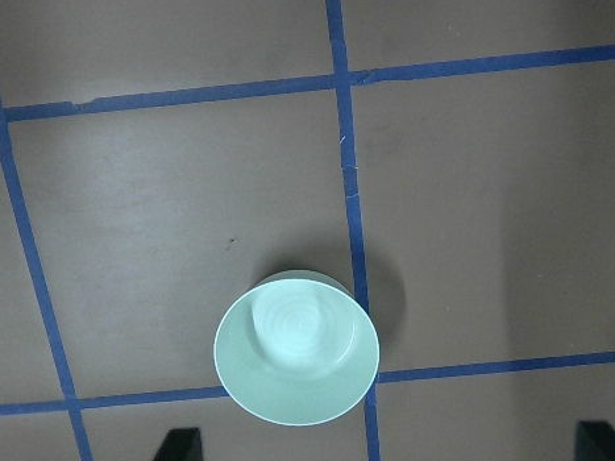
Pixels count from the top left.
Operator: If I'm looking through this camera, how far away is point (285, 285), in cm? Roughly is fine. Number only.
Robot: 46
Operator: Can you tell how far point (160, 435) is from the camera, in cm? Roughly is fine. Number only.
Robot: 51
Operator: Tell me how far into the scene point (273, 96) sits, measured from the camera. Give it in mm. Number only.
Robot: 421
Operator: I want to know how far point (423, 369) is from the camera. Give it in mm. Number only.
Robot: 483
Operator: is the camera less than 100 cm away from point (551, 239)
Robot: yes
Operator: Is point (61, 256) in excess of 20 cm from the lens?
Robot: yes
